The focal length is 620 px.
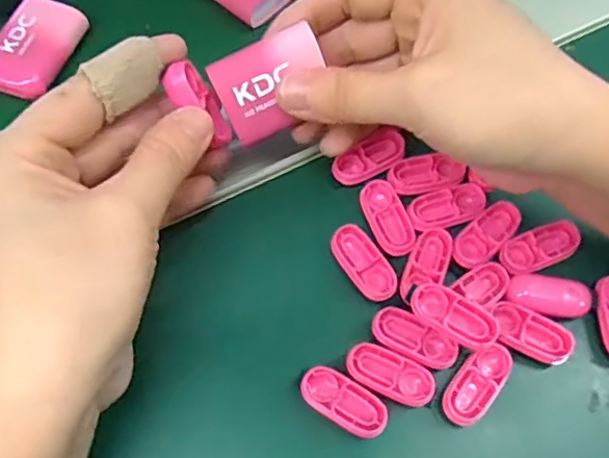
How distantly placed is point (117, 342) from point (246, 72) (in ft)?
0.35

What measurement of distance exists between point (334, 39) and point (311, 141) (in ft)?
0.13

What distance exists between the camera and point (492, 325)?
9.15 inches

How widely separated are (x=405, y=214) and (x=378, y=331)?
0.05m

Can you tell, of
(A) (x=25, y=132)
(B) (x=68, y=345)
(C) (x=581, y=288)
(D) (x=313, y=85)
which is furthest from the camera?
(C) (x=581, y=288)

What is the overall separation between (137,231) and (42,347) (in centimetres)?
4.2

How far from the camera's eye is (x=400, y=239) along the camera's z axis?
0.26 meters

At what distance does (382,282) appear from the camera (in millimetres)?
250

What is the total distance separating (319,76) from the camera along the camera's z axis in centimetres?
22.2

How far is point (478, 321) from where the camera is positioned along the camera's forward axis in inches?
9.21

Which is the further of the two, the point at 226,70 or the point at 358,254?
the point at 358,254

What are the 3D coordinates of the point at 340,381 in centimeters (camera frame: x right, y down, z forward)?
(1.4, 5.8, 23.3)

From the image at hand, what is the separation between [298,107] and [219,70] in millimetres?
32

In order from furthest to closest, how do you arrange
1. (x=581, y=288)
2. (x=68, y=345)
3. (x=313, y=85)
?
(x=581, y=288) > (x=313, y=85) > (x=68, y=345)

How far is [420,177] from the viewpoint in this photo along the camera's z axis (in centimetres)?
26.7

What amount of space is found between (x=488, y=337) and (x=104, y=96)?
0.532 feet

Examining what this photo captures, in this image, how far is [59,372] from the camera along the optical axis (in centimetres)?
16.6

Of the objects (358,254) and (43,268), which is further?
(358,254)

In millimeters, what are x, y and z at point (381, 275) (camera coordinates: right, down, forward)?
(31, 19, 250)

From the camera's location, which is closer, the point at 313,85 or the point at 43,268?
the point at 43,268

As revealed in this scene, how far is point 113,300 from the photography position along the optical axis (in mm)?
179

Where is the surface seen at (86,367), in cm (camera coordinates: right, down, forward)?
(-6.1, 3.9, 17.2)

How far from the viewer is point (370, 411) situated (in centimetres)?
22.9
